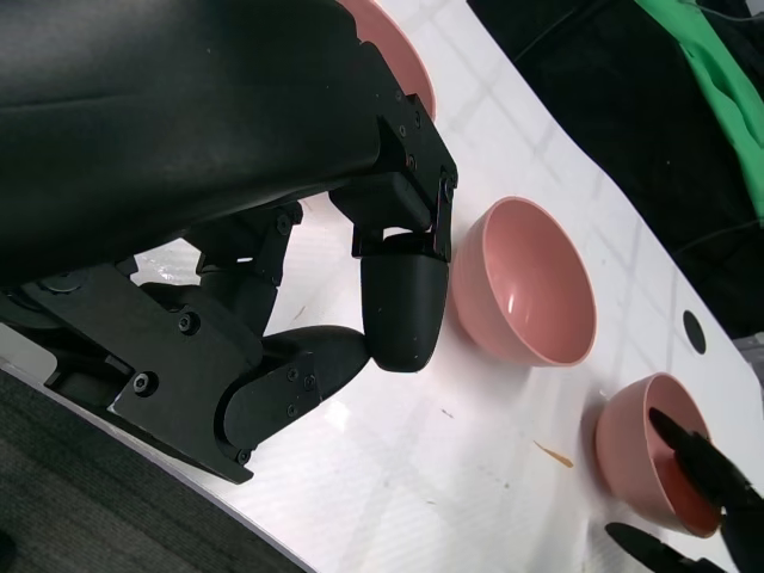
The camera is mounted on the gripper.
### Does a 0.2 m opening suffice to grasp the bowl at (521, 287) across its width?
Yes

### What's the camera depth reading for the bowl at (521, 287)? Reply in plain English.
The bowl at (521, 287) lies at roughly 0.370 m from the camera.

